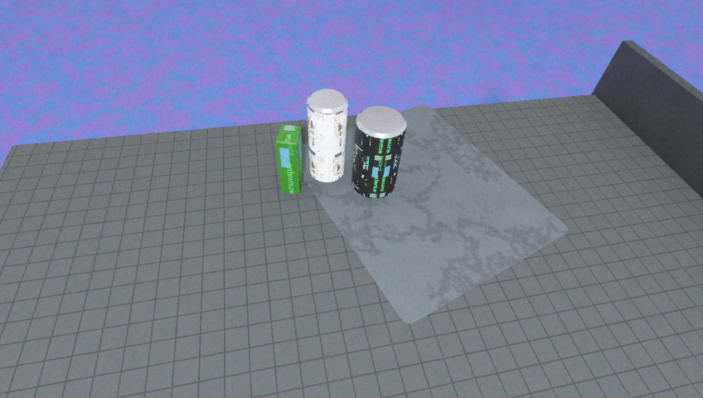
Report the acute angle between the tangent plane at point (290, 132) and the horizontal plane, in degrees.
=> 0
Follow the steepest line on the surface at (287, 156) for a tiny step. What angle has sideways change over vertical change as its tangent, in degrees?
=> 0
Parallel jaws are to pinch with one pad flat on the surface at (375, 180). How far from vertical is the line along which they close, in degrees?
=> 90
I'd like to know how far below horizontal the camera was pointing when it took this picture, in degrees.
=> 48
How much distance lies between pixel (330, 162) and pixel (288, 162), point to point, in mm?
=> 62
